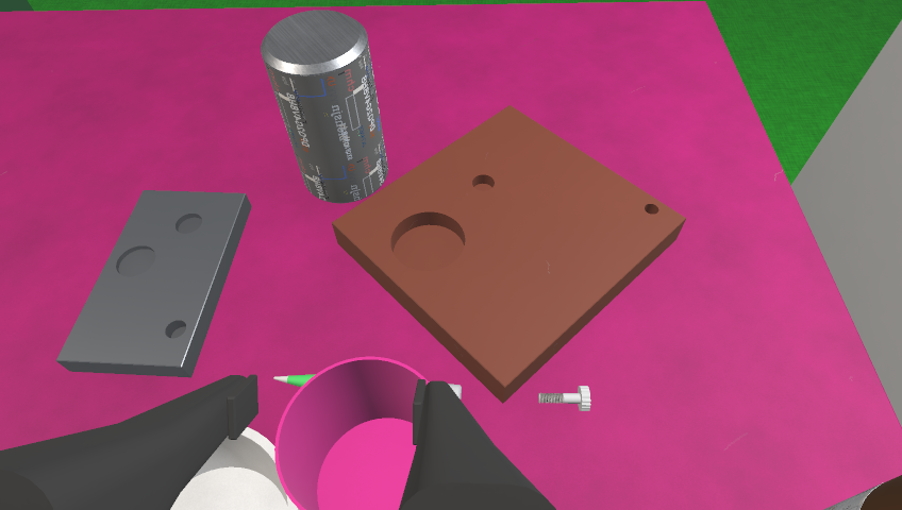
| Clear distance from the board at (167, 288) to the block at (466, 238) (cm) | 7.2 |
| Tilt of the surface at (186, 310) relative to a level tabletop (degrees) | 0 |
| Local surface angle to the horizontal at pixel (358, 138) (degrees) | 90 |
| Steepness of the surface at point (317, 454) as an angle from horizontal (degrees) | 89 |
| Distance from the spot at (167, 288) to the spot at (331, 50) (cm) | 18.6 |
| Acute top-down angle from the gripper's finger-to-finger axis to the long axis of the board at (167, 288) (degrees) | 88 |
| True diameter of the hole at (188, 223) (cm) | 1.9 |
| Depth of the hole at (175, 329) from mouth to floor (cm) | 0.9 |
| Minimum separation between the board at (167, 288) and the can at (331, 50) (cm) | 4.3 |
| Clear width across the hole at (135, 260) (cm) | 2.6 |
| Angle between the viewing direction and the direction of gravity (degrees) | 36 |
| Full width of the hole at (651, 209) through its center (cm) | 1.0 |
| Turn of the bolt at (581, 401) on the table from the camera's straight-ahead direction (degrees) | 87 |
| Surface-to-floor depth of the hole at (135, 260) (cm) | 0.4 |
